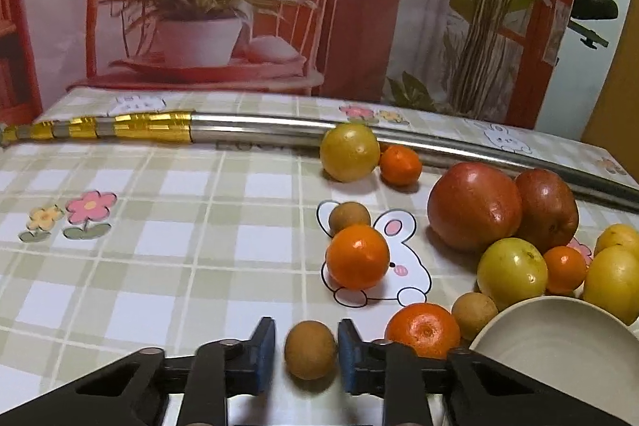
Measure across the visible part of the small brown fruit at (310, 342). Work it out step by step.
True size ≈ 3.0 cm
Endpoints: (310, 320), (310, 384)
Apparent size = 384 - 320 = 64 px
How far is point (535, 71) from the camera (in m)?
0.58
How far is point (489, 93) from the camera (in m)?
0.62
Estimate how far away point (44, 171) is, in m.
0.27
